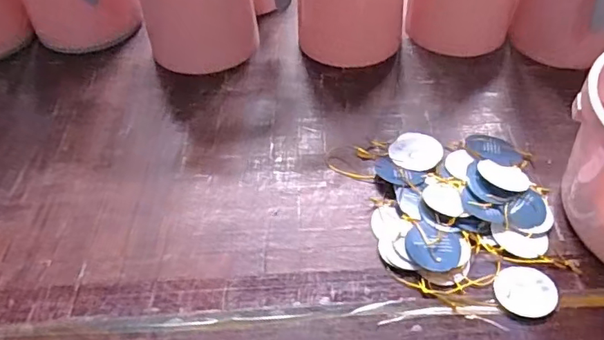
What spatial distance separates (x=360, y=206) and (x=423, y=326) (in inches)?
5.34

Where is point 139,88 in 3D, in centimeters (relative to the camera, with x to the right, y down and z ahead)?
(-20.2, -10.2, 67.5)

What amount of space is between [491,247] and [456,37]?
324 mm

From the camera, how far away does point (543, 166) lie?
1.786 ft

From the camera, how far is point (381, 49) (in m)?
0.692

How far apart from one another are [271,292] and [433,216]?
0.164 metres

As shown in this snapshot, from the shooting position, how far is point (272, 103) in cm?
64.1

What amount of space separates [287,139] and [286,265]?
166 millimetres

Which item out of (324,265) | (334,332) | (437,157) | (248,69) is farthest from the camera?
(248,69)

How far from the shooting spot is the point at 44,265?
0.490 m

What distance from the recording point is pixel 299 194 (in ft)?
1.763

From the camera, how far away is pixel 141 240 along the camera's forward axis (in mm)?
507

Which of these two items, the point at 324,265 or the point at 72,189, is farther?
the point at 72,189

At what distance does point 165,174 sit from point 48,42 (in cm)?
31.6

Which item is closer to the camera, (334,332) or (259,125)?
(334,332)

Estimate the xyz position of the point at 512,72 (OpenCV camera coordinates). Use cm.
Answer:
(26.9, -12.5, 65.7)

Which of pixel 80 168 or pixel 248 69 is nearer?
pixel 80 168

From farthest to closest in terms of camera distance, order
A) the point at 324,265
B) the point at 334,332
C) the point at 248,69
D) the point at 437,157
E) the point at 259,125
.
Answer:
1. the point at 248,69
2. the point at 259,125
3. the point at 437,157
4. the point at 324,265
5. the point at 334,332

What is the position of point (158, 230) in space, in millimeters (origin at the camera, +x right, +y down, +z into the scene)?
(-136, 58, 512)

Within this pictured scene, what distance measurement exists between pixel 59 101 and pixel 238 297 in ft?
1.216

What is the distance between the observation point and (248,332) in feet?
1.430

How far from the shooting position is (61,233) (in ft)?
1.695

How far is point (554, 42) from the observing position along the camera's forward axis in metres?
0.639
